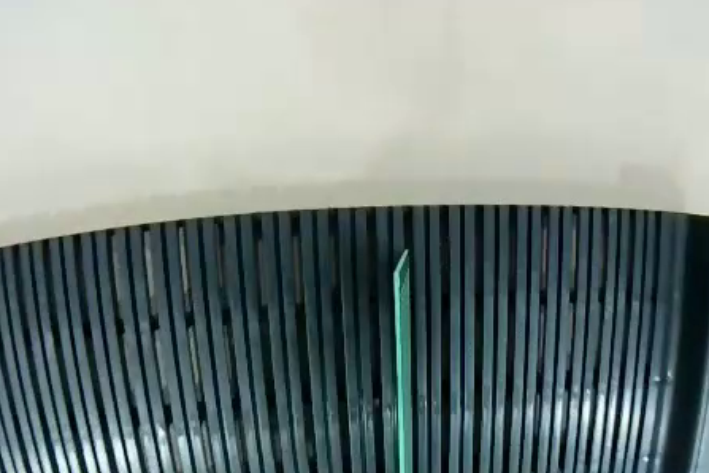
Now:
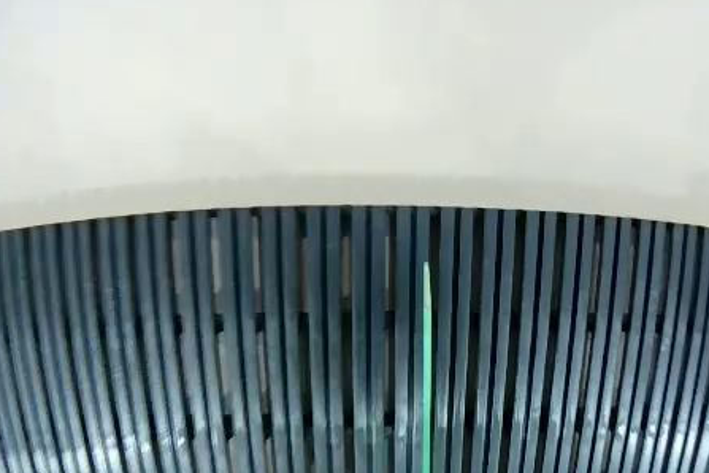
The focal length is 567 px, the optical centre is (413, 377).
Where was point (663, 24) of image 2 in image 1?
[595, 36]
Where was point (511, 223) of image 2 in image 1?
[471, 216]
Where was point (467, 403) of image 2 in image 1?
[442, 374]
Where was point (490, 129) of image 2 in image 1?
[449, 137]
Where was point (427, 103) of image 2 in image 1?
[394, 117]
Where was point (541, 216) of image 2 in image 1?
[496, 209]
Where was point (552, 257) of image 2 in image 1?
[508, 243]
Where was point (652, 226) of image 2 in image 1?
[590, 211]
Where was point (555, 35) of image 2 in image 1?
[502, 52]
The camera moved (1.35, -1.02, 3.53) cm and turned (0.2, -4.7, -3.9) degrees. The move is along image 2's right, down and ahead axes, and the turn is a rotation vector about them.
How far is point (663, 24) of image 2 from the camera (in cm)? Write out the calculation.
In image 1: (595, 36)
Lens distortion: too large to triangulate
Estimated depth ≈ 19.7 cm
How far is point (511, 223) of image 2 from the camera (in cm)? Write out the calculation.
In image 1: (471, 216)
Lens distortion: small
Without the rotation = (471, 216) rotated by (-0.2, 4.7, 3.9) degrees = (529, 222)
Shift in x = 529 - 511 = 18 px
Pixels from centre = 529 - 413 = 116 px
Depth = (focal length * move right - pixels from centre * move ahead) / shift = (567 * 1.35 - 116 * 3.53) / 18 = (765.45 - 409.48) / 18 = 355.97 / 18 = 19.8 cm
